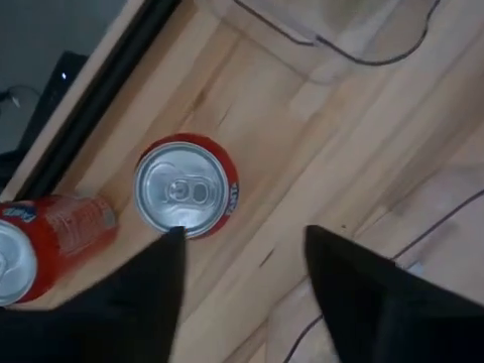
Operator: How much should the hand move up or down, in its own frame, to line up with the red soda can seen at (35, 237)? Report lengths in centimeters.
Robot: 4.2 centimetres down.
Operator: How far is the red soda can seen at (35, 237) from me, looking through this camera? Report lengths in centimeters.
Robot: About 19.8 centimetres.
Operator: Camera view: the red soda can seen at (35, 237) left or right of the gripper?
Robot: Left.
